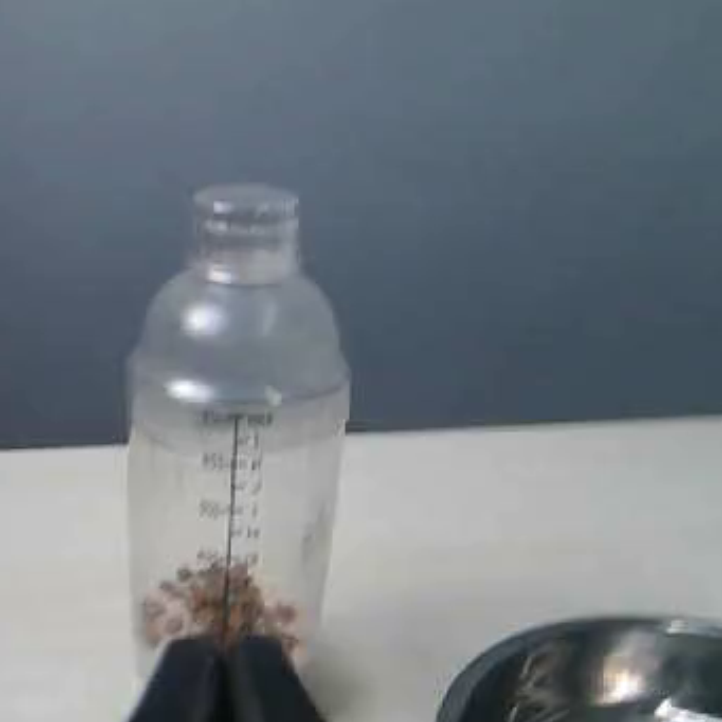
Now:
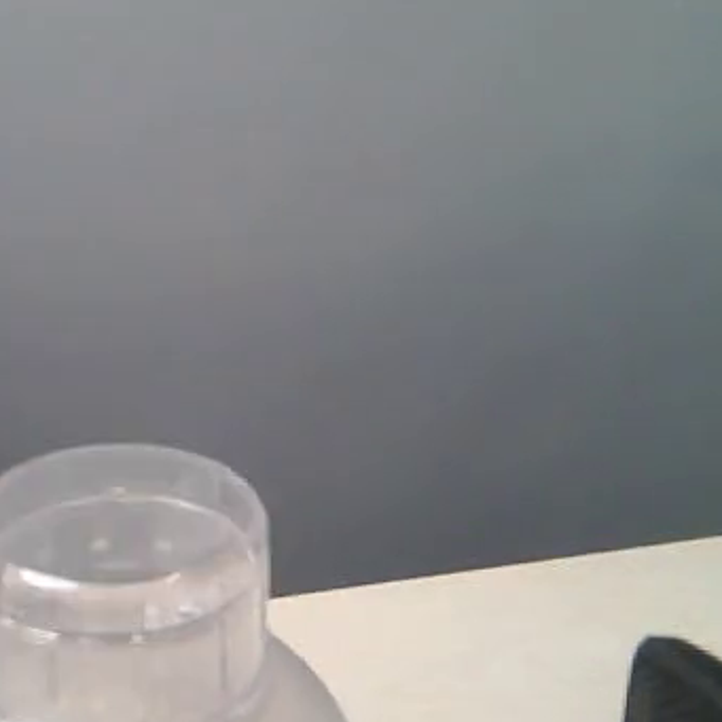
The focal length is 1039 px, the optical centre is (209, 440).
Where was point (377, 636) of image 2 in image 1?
[371, 466]
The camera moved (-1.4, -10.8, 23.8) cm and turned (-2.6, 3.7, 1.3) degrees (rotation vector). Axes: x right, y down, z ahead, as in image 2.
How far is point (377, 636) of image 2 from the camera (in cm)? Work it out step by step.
Match in image 1: (371, 466)
Lens distortion: small
With the camera's turn undone = (371, 466) rotated by (2.6, -3.7, -1.3) degrees = (303, 416)
Disparity in y = 416 - 636 = -220 px
Pixels from centre = 416 - 440 = -24 px
Depth = (focal length * move down - pixels from centre * move ahead) / disparity = (1039 * (-10.8) - (-24) * 23.8) / (-220) = (-11221.2 - (-571.2)) / (-220) = -10650 / (-220) = 48.4 cm
